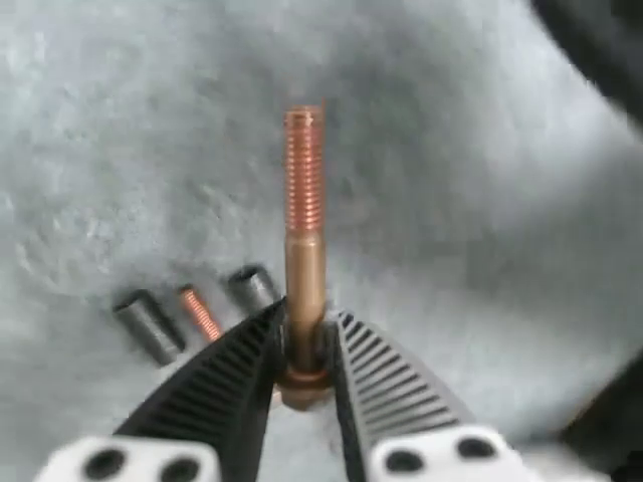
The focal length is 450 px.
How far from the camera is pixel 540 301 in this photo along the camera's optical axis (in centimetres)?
20.8

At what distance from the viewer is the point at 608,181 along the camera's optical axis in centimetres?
18.3

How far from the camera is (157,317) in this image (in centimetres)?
20.6

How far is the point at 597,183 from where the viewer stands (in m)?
0.183

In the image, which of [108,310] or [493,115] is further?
[108,310]

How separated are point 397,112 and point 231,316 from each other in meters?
0.119

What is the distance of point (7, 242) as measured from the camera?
204 millimetres

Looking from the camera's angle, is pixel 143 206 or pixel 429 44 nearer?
pixel 429 44

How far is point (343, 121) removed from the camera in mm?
176

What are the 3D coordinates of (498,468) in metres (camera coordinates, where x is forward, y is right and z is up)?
(0.068, 0.027, -0.034)

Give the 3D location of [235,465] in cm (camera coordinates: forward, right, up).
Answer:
(7.9, -1.5, -3.9)

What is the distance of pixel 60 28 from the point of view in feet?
0.544

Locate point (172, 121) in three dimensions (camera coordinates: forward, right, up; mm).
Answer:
(178, -59, 47)

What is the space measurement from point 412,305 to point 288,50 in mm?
122

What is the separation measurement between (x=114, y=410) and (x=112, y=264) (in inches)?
3.53

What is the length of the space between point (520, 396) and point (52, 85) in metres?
0.253

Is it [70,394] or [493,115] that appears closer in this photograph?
[493,115]

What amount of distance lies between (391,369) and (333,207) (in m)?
0.103

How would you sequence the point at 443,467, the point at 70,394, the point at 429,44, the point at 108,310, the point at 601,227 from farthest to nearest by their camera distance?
1. the point at 70,394
2. the point at 108,310
3. the point at 601,227
4. the point at 429,44
5. the point at 443,467

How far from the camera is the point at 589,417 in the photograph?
0.238 m

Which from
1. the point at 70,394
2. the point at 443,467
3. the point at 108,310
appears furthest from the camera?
the point at 70,394

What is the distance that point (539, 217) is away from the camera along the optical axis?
0.624ft

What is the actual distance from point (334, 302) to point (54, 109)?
14.0cm
